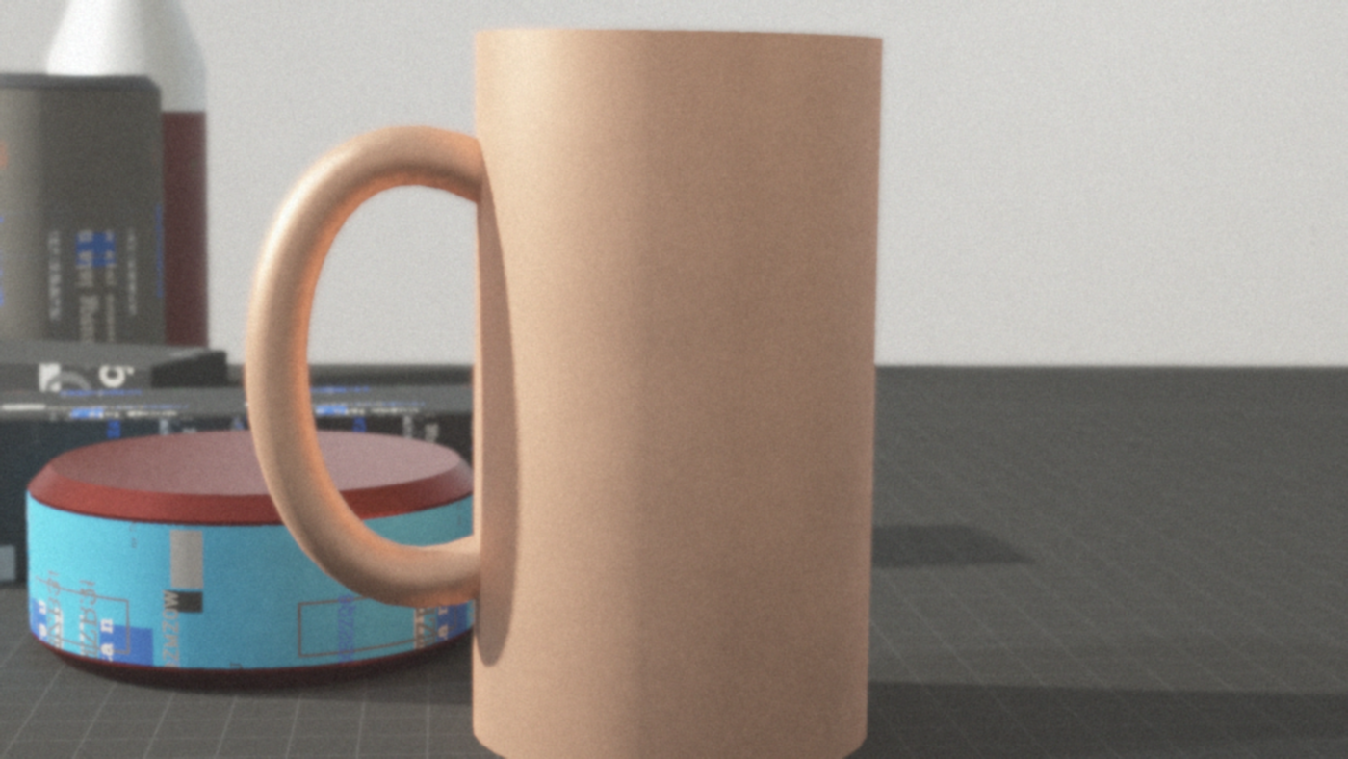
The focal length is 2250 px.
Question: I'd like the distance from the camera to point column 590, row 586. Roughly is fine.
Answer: The distance between the camera and point column 590, row 586 comes out to 345mm.

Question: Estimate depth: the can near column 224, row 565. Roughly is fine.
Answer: The range from the camera to the can near column 224, row 565 is 391mm.

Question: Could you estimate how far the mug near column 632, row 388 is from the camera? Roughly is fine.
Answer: Relative to the camera, the mug near column 632, row 388 sits at a depth of 340mm.

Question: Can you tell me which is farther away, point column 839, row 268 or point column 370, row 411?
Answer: Out of point column 839, row 268 and point column 370, row 411, the one further from the camera is point column 370, row 411.

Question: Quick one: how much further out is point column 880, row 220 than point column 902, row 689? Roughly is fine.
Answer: The front-to-back separation from point column 902, row 689 back to point column 880, row 220 is 2424mm.

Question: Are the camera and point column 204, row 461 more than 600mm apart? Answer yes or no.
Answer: no

